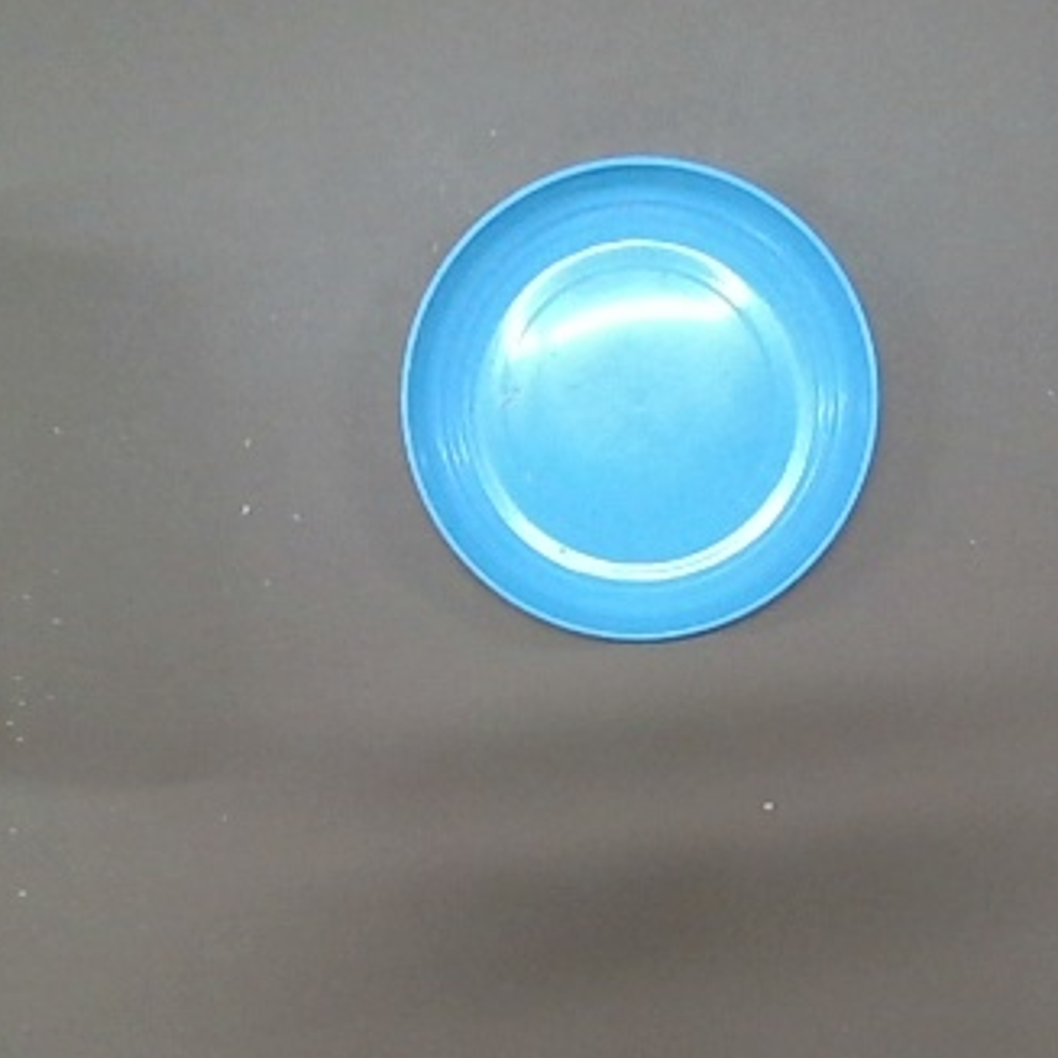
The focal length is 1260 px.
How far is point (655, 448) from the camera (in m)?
0.544
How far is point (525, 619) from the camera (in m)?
0.565
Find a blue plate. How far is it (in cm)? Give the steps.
Pixel: (635, 360)
Endpoints: (639, 160), (639, 639)
Size in the image = 639 - 160 = 479 px
Actual size ≈ 20.0 cm
Distance = focal length × actual size / size in the image = 1260 × 20.0 / 479 = 52.6 cm
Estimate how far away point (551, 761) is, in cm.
57.5
